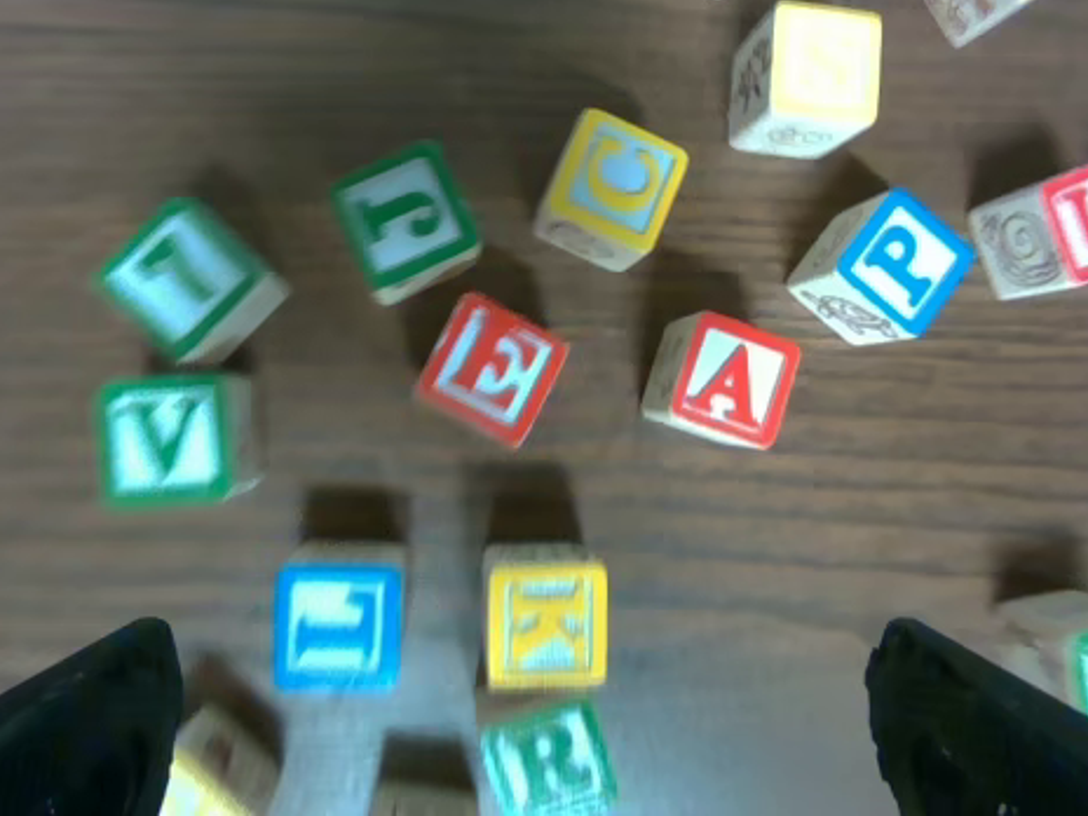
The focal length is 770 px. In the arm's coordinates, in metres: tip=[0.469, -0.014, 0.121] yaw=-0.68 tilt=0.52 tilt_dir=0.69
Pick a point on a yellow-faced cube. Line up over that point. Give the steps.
Yellow-faced cube: at (547, 589)
Going straight down, the gripper lands at: (465, 533)
Error right in the image ≈ 0.020 m
Error up in the image ≈ -0.010 m
Image right, in the arm's axes = (cos(yaw), sin(yaw)) = (cos(-0.68), sin(-0.68)) = (0.778, -0.629)
Image up, in the arm's axes = (-sin(yaw), cos(yaw)) = (0.629, 0.778)
Move = error right × image right + error up × image up = 0.020 × (0.778, -0.629) + (-0.010) × (0.629, 0.778) = (0.009, -0.020) m
New position = tip + move = (0.469, -0.014) + (0.009, -0.020) = (0.478, -0.034) m
Distance to move = √(0.009² + (-0.020)²) = 0.022 m
Lined up to begin with (within 0.02 m)? 0.022 ≥ 0.02, so no
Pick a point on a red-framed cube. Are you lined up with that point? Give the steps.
Red-framed cube: at (495, 366)
Going straight down, the gripper lands at: (465, 533)
Error right in the image ≈ 0.006 m
Error up in the image ≈ 0.046 m
Image right, in the arm's axes = (cos(yaw), sin(yaw)) = (cos(-0.68), sin(-0.68)) = (0.778, -0.629)
Image up, in the arm's axes = (-sin(yaw), cos(yaw)) = (0.629, 0.778)
Move = error right × image right + error up × image up = 0.006 × (0.778, -0.629) + 0.046 × (0.629, 0.778) = (0.034, 0.032) m
New position = tip + move = (0.469, -0.014) + (0.034, 0.032) = (0.503, 0.018) m
Distance to move = √(0.034² + 0.032²) = 0.047 m
Lined up (within 0.02 m)? 0.047 ≥ 0.02, so no
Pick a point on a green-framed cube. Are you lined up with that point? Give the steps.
Green-framed cube: at (402, 207)
Going straight down, the gripper lands at: (465, 533)
Error right in the image ≈ -0.018 m
Error up in the image ≈ 0.084 m
Image right, in the arm's axes = (cos(yaw), sin(yaw)) = (cos(-0.68), sin(-0.68)) = (0.778, -0.629)
Image up, in the arm's axes = (-sin(yaw), cos(yaw)) = (0.629, 0.778)
Move = error right × image right + error up × image up = -0.018 × (0.778, -0.629) + 0.084 × (0.629, 0.778) = (0.039, 0.077) m
New position = tip + move = (0.469, -0.014) + (0.039, 0.077) = (0.508, 0.063) m
Distance to move = √(0.039² + 0.077²) = 0.086 m
Lined up (within 0.02 m)? 0.086 ≥ 0.02, so no
